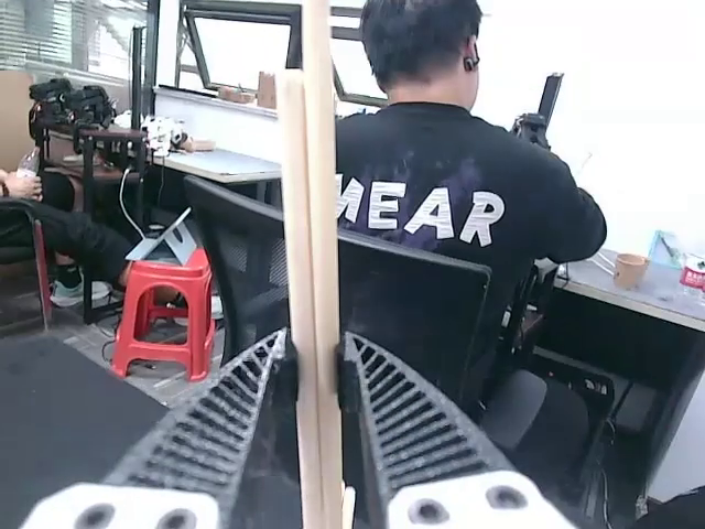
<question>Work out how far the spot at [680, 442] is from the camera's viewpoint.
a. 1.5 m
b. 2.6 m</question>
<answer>a. 1.5 m</answer>
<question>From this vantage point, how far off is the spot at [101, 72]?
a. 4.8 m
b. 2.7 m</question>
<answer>b. 2.7 m</answer>
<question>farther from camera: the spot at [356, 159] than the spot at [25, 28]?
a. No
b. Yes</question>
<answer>a. No</answer>
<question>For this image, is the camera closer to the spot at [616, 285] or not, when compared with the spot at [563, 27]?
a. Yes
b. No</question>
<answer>a. Yes</answer>
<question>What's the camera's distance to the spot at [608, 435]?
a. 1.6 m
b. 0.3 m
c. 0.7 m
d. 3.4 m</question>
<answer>a. 1.6 m</answer>
